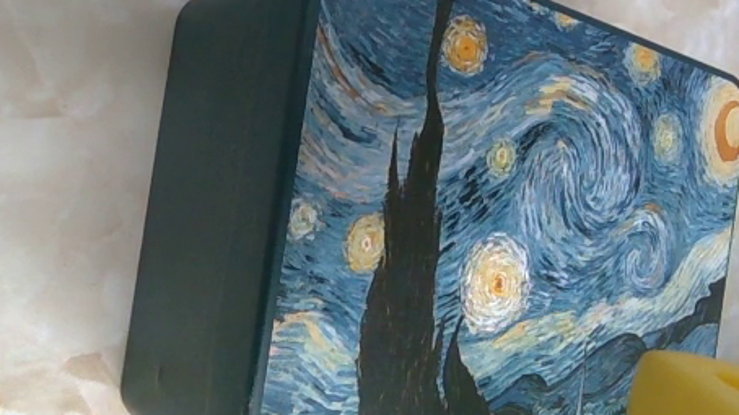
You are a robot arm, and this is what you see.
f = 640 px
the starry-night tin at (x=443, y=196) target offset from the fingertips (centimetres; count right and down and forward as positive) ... +2.8, -0.3, +4.9
